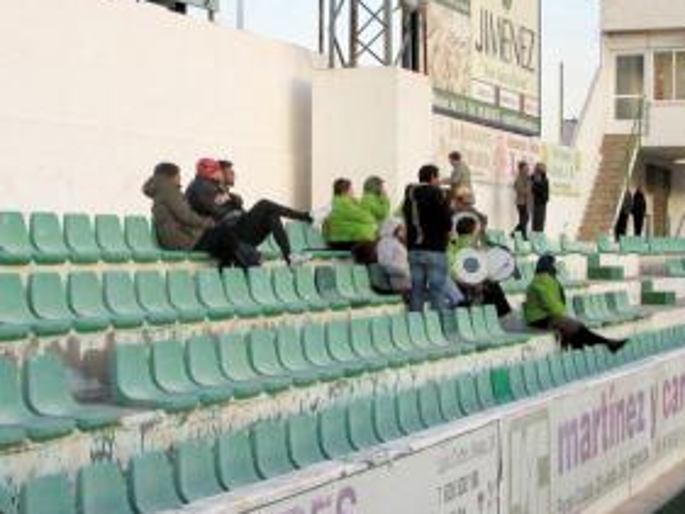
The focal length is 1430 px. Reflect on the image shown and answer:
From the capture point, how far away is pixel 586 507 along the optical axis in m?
9.06

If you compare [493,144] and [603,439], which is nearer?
[603,439]

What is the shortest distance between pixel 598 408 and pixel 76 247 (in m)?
3.85

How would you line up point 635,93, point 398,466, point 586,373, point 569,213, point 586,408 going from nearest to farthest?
point 398,466 → point 586,408 → point 586,373 → point 569,213 → point 635,93

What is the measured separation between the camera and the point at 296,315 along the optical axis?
11310 millimetres

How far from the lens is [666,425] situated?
11.4 m

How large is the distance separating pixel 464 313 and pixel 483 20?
9.77 metres

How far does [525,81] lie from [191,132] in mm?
9990

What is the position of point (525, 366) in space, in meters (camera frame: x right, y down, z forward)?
(1.20, 0.72, 9.58)

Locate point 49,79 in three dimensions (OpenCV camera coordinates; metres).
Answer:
(-2.57, -1.57, 12.41)

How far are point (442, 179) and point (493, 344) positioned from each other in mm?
7284

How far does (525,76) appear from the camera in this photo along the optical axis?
23.6 metres

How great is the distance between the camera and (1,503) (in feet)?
15.6

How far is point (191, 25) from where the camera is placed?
14.9 metres

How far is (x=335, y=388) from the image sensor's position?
922 cm

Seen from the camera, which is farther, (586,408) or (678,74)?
(678,74)

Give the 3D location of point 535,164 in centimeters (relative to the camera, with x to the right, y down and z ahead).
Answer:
(316, -153, 2388)

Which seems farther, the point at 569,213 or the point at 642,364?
the point at 569,213

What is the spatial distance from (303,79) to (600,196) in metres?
15.9

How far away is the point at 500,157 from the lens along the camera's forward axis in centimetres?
2239

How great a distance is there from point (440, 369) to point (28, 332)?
429cm

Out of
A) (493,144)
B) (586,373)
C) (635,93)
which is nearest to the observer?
(586,373)

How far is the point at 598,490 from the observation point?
9374mm
